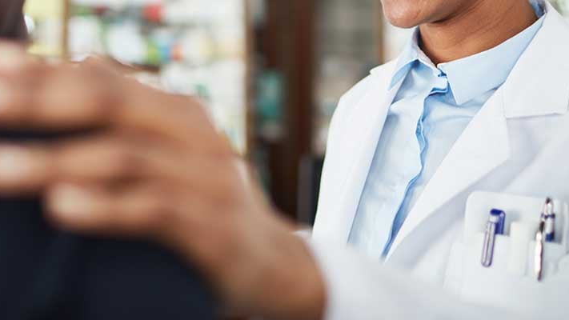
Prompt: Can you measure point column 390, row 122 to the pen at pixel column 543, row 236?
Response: roughly 25.0 cm

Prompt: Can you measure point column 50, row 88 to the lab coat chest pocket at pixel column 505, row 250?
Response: roughly 60.2 cm

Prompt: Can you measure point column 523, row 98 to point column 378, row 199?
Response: roughly 17.4 cm

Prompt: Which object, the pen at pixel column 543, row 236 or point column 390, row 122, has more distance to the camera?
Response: That would be point column 390, row 122.

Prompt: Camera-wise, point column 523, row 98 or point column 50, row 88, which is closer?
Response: Going with point column 50, row 88.

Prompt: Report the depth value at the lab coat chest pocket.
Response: It's about 100.6 cm away.

